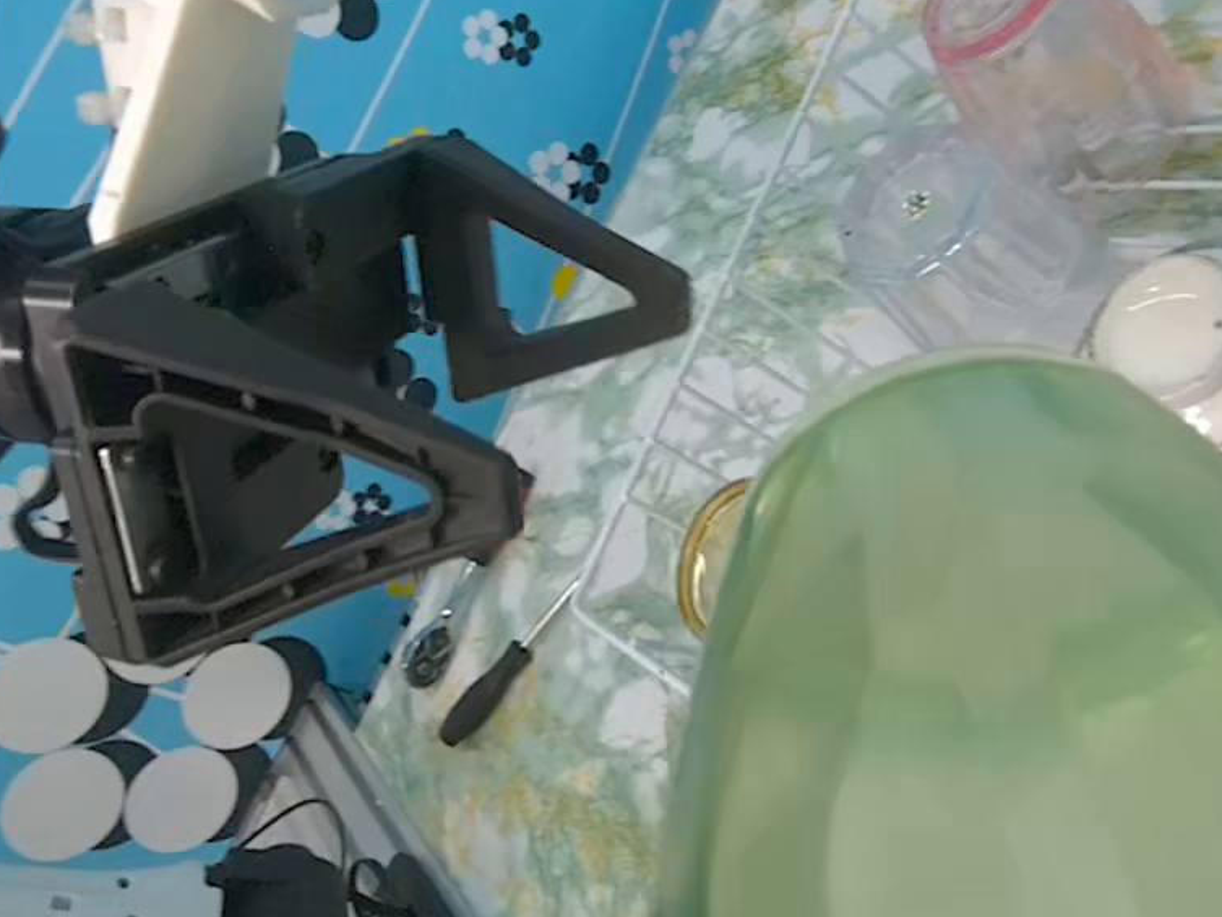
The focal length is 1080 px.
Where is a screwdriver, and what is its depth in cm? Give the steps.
Location: (466, 718)
Edge pixels: (444, 744), (577, 578)
Apparent size = sqrt((577 - 444)**2 + (744 - 578)**2) = 213 px
Actual size ~ 12.6 cm
Depth = focal length * actual size / apparent size = 1080 * 12.6 / 213 = 63.9 cm
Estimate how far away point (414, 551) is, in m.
0.195
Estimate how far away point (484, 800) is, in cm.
63.1
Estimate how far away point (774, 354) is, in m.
0.611
